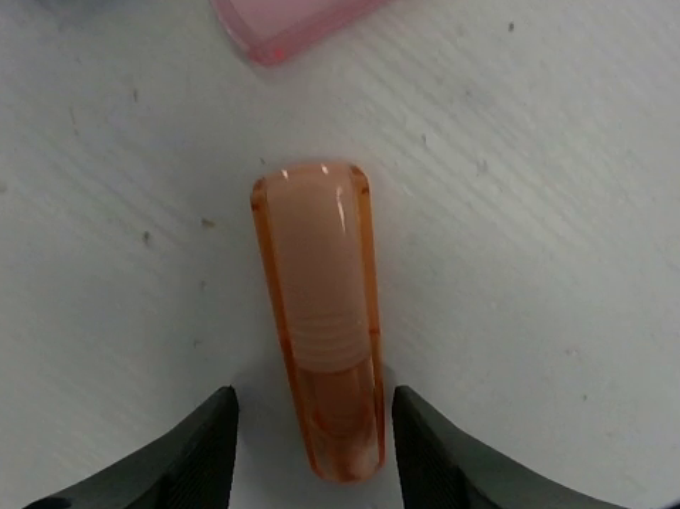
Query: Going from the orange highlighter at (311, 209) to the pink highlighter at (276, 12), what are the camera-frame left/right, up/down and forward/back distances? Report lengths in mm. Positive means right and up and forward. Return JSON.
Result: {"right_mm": -7, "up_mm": 37, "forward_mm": -13}
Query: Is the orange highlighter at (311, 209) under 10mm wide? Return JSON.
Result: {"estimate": false}
